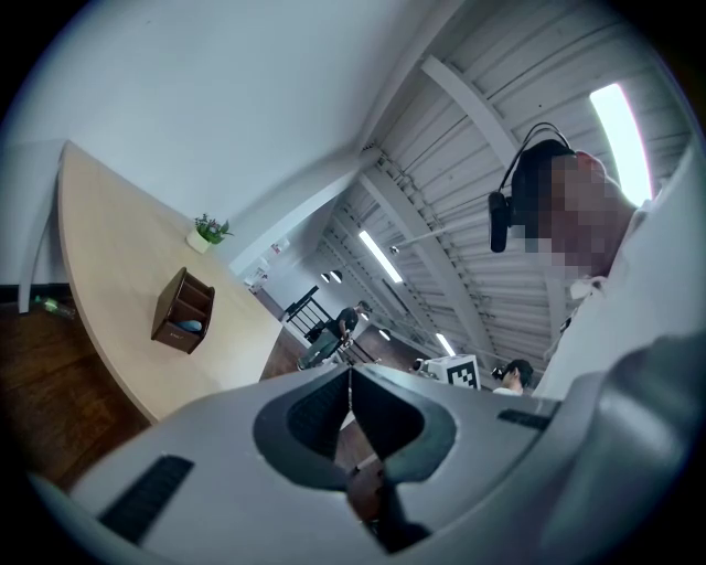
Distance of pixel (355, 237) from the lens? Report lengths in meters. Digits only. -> 3.40
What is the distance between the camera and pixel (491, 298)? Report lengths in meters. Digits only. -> 2.17
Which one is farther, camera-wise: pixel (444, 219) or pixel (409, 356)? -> pixel (409, 356)
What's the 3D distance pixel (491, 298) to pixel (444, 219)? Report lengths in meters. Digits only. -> 1.48
